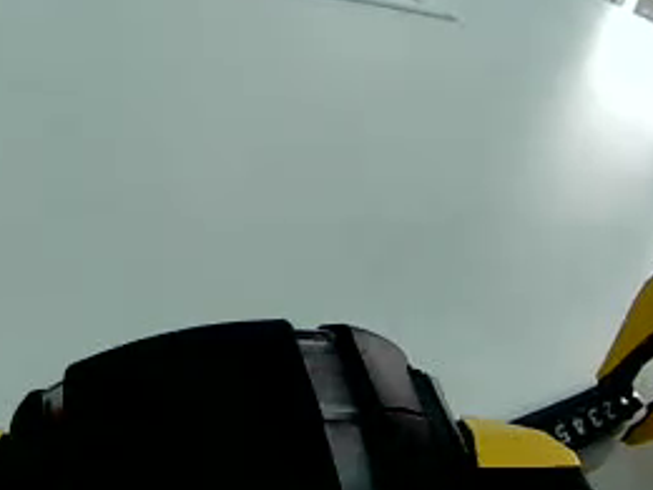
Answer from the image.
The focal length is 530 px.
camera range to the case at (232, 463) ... 70 millimeters
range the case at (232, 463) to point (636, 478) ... 196 millimeters
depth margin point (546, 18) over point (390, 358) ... 607 millimeters
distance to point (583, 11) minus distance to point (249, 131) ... 639 millimeters
